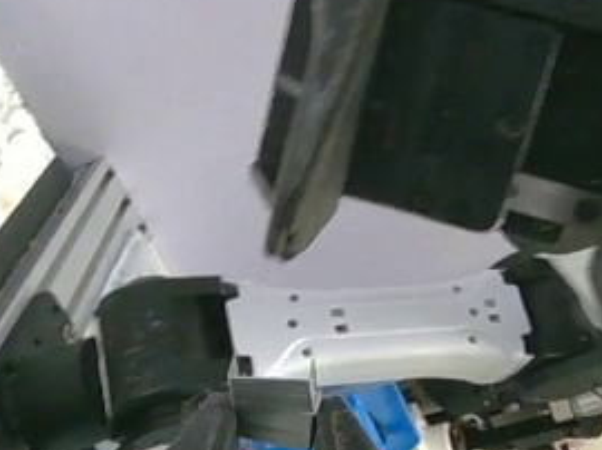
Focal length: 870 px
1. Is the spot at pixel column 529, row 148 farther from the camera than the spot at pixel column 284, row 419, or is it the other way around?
the spot at pixel column 529, row 148
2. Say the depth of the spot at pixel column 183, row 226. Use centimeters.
83.3 centimetres
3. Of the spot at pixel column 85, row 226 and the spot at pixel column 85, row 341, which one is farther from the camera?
the spot at pixel column 85, row 226
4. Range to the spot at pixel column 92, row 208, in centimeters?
73.6 centimetres
